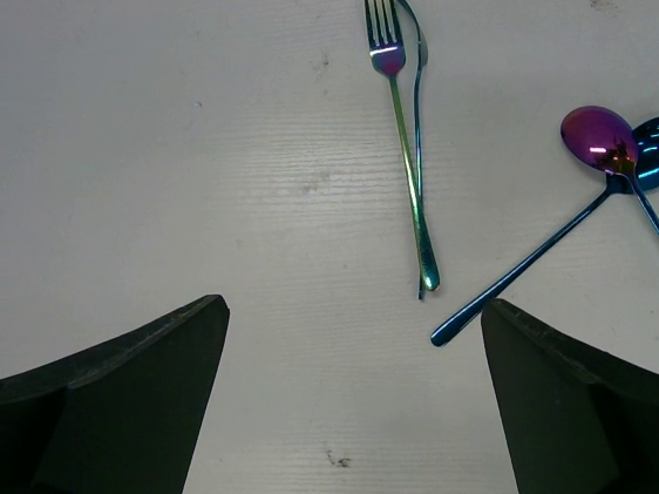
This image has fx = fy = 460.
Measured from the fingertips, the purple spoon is 0.223 m away.
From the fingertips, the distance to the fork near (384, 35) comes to 0.234 m.
